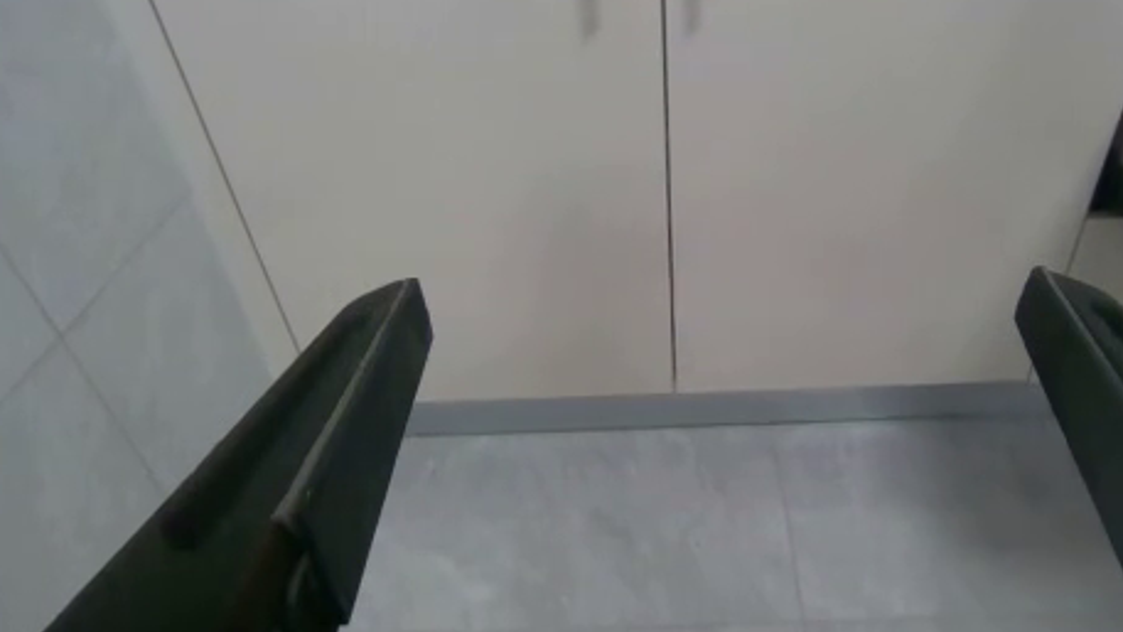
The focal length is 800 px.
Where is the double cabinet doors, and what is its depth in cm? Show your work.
Position in the image: (659, 106)
Opposite edges: (215, 141), (1107, 141)
Size in the image = 1107 − 215 = 892 px
True size ≈ 74.9 cm
Depth = focal length × true size ÷ size in the image = 800 × 74.9 ÷ 892 = 67.2 cm
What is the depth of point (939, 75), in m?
0.631
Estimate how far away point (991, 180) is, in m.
0.695
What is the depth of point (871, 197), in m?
0.705
